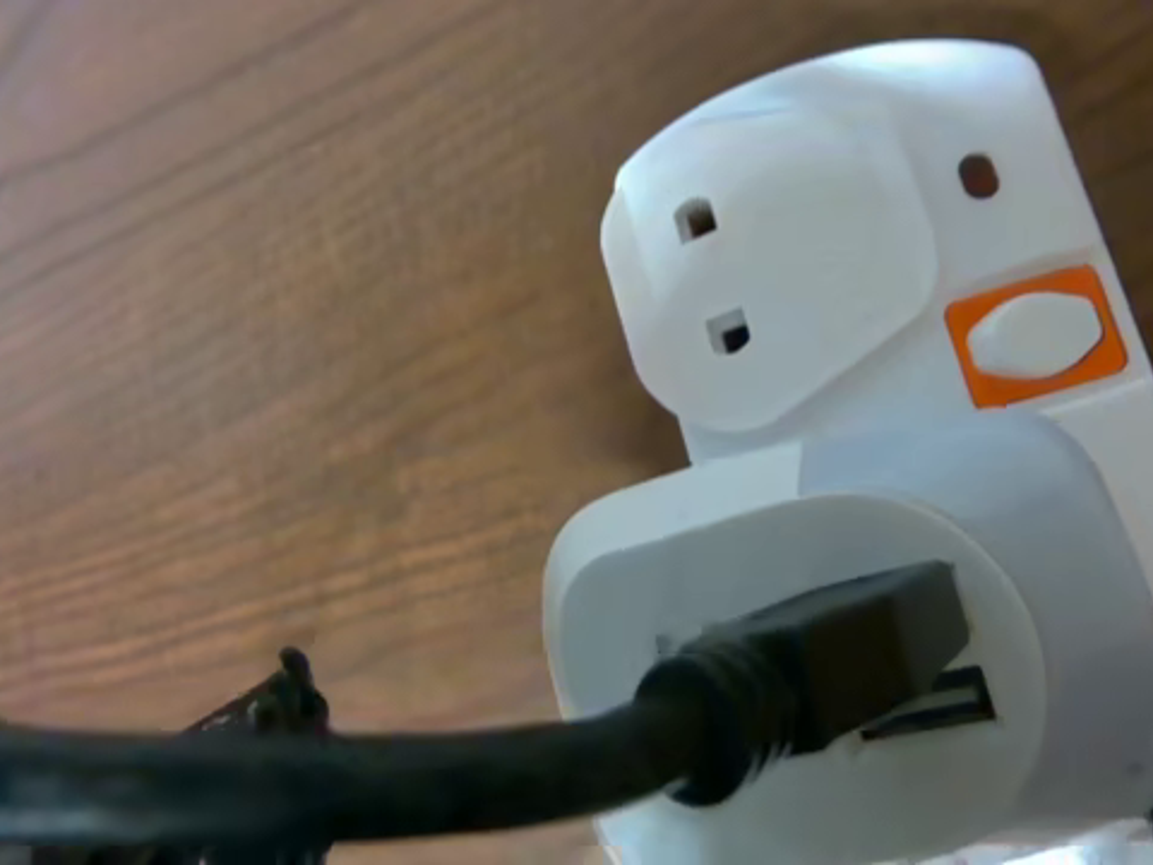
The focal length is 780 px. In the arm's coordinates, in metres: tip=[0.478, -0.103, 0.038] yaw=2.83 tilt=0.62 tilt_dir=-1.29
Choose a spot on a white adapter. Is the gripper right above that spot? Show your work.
White adapter: pixel (820, 553)
Spot straight below the gripper: (791, 643)
Error right in the image ≈ 0.018 m
Error up in the image ≈ 0.022 m
Image right, in the arm's axes = (cos(yaw), sin(yaw)) = (cos(2.83), sin(2.83)) = (-0.952, 0.307)
Image up, in the arm's axes = (-sin(yaw), cos(yaw)) = (-0.307, -0.952)
Move = error right * image right + error up * image up = 0.018 * (-0.952, 0.307) + 0.022 * (-0.307, -0.952) = (-0.024, -0.015) m
Target = tip + move = (0.478, -0.103) + (-0.024, -0.015) = (0.454, -0.118) m
Length of the move = sqrt((-0.024)^2 + (-0.015)^2) = 0.028 m
Lined up (within 0.02 m)? 0.028 >= 0.02, so no
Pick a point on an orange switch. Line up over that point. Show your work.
Orange switch: pixel (1036, 337)
Spot straight below the gripper: (791, 643)
Error right in the image ≈ 0.040 m
Error up in the image ≈ 0.049 m
Image right, in the arm's axes = (cos(yaw), sin(yaw)) = (cos(2.83), sin(2.83)) = (-0.952, 0.307)
Image up, in the arm's axes = (-sin(yaw), cos(yaw)) = (-0.307, -0.952)
Move = error right * image right + error up * image up = 0.040 * (-0.952, 0.307) + 0.049 * (-0.307, -0.952) = (-0.053, -0.034) m
Target = tip + move = (0.478, -0.103) + (-0.053, -0.034) = (0.425, -0.137) m
Length of the move = sqrt((-0.053)^2 + (-0.034)^2) = 0.063 m
Lined up before the move (within 0.02 m)? 0.063 >= 0.02, so no
